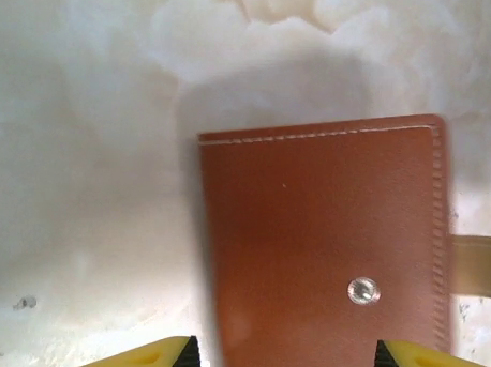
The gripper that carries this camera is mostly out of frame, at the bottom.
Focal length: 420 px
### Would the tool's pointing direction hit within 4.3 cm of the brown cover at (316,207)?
yes

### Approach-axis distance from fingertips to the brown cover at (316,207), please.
0.043 m from the fingertips.

